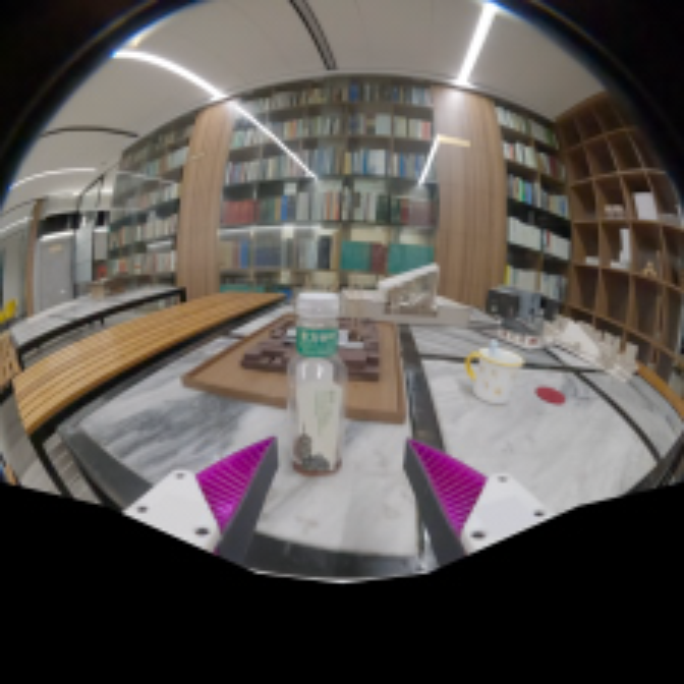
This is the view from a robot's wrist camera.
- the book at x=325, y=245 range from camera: 2459 millimetres
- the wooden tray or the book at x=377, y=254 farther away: the book
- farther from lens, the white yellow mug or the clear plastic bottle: the white yellow mug
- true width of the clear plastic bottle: 58 millimetres
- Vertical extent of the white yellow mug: 91 millimetres
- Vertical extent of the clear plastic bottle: 203 millimetres
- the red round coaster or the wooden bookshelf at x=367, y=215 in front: the red round coaster
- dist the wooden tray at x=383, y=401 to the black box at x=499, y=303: 728 millimetres
